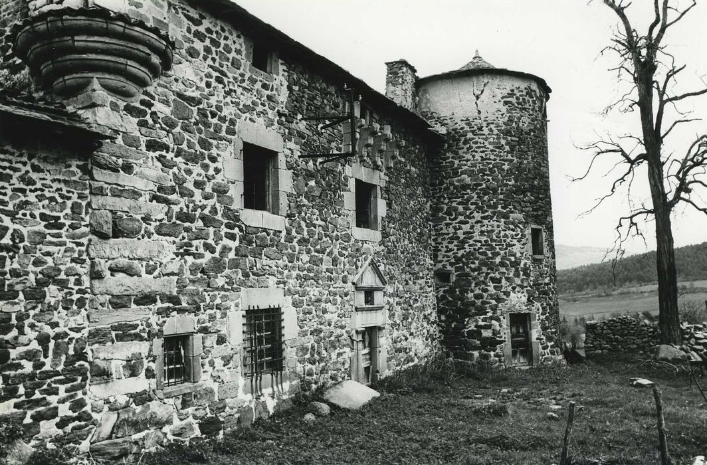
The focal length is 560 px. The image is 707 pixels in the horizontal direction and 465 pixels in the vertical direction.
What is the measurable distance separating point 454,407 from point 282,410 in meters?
3.19

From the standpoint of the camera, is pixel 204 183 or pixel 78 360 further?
pixel 204 183

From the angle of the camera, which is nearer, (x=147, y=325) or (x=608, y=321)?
(x=147, y=325)

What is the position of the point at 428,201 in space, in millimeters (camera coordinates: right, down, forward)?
(1992, -816, 14805)

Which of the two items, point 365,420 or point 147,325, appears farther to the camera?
point 365,420

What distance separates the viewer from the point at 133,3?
6.81m

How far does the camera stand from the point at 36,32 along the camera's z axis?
6234 mm

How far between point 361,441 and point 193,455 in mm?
2237

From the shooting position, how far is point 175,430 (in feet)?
22.6

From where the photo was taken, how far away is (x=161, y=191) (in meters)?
7.03

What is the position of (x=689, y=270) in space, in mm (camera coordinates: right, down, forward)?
(20595, 2343, 34375)

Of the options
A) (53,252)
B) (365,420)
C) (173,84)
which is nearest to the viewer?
(53,252)

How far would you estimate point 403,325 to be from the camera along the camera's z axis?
41.7ft

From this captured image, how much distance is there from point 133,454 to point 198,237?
273 centimetres

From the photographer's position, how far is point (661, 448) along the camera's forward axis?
242 inches

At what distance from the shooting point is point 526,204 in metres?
14.9

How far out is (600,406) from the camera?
9.65m

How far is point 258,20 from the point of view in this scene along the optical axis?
819 centimetres

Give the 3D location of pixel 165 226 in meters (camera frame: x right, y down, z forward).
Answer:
(-2.36, -0.07, 7.02)

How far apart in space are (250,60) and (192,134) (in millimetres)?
1783

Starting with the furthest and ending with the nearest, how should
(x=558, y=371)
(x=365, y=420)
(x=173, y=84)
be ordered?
(x=558, y=371) → (x=365, y=420) → (x=173, y=84)

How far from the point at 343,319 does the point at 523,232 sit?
256 inches

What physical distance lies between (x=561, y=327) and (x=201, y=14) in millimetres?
18002
